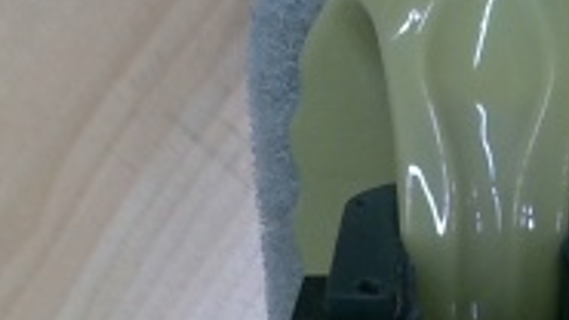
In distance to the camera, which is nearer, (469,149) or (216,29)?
(469,149)

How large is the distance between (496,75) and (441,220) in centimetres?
2.0

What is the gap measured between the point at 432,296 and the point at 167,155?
127 mm

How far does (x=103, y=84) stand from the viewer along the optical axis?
0.207 metres

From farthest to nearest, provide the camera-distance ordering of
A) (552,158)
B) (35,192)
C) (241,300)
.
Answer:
1. (35,192)
2. (241,300)
3. (552,158)

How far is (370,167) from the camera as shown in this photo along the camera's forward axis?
0.108 meters

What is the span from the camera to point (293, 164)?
11.8cm

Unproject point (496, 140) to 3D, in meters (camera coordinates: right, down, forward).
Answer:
(0.027, -0.003, 0.082)

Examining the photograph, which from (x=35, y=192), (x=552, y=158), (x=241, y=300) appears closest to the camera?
(x=552, y=158)

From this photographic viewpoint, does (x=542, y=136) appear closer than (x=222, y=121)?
Yes

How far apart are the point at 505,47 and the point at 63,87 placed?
0.157 m

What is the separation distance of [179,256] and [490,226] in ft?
0.416

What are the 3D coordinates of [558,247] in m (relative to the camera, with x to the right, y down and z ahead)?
(0.035, 0.011, 0.081)

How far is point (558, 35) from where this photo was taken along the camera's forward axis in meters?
0.082

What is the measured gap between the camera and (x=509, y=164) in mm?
81

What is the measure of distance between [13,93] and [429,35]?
0.532 ft

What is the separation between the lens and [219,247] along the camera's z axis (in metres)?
0.191

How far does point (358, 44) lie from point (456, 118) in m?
0.022

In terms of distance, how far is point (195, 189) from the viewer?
19.5 centimetres

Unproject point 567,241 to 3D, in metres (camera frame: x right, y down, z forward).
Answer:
(0.037, 0.010, 0.081)

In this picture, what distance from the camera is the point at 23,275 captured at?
0.209 meters

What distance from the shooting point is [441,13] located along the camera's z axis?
0.086m

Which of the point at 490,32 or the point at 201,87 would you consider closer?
the point at 490,32
